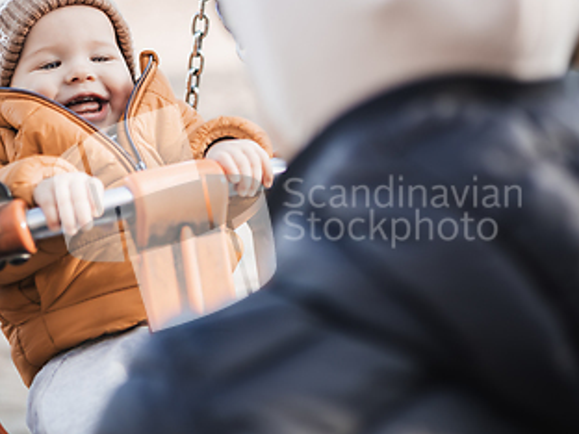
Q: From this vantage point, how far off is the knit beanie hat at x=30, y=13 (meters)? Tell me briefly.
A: 1.4 m, roughly.
